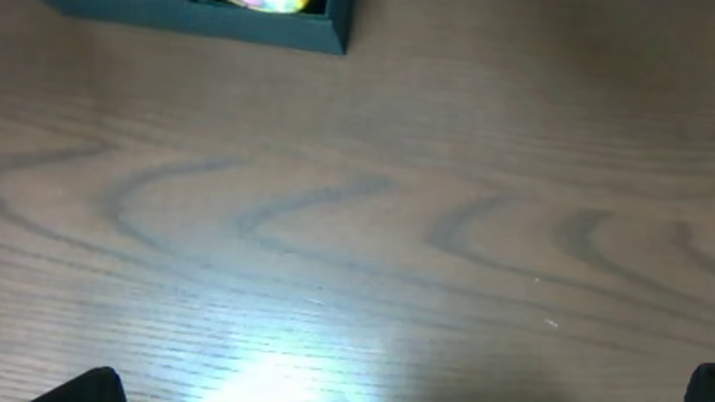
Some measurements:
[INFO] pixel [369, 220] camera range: 41 centimeters
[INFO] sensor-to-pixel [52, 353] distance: 42 centimeters
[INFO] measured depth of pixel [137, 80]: 42 centimeters
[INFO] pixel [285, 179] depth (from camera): 41 centimeters
